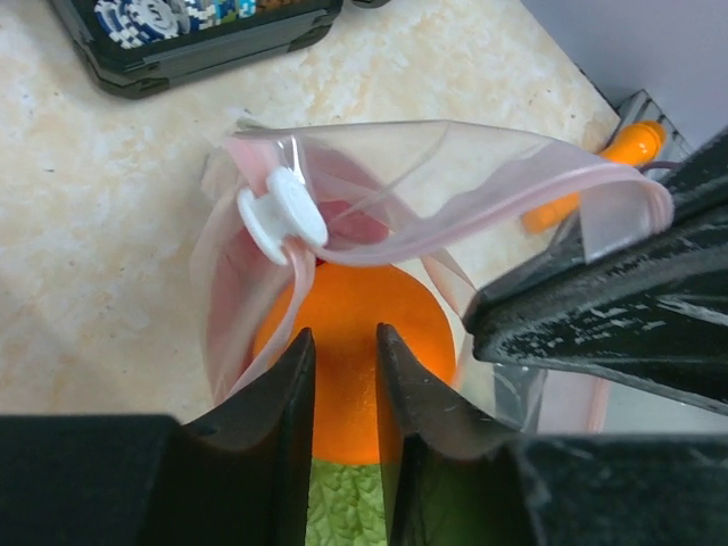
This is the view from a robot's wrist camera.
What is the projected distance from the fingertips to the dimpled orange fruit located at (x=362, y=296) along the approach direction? About 0.006 m along the axis.
